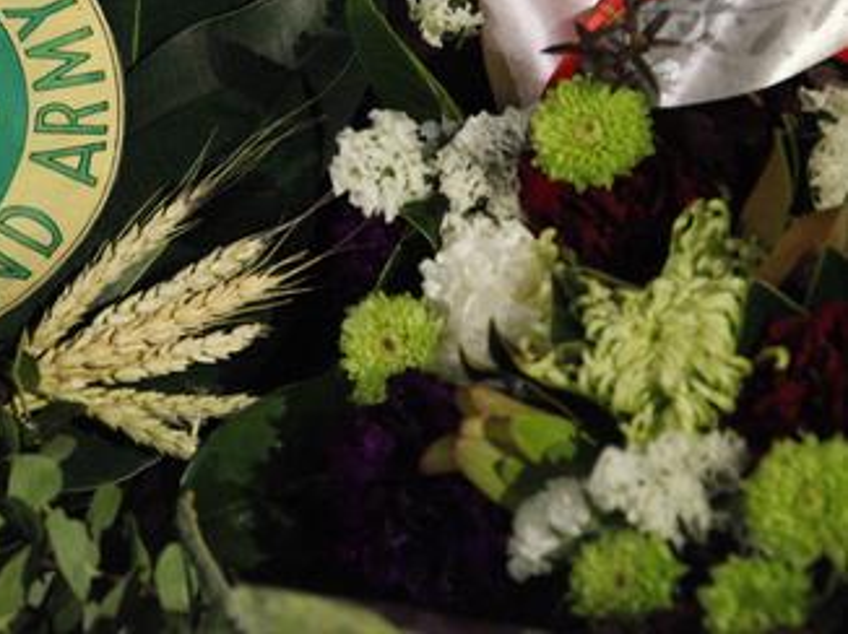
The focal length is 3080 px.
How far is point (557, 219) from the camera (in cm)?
94.1
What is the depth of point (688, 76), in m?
0.951
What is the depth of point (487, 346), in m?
0.930
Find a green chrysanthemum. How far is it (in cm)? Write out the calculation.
Pixel: (664, 333)
Edges: (612, 411), (729, 209)
Apparent span = √((729 - 612)² + (411 - 209)²) = 233 px
True span ≈ 6.7 cm
Distance = focal length · true span / apparent span = 3080 · 6.7 / 233 = 88.6 cm
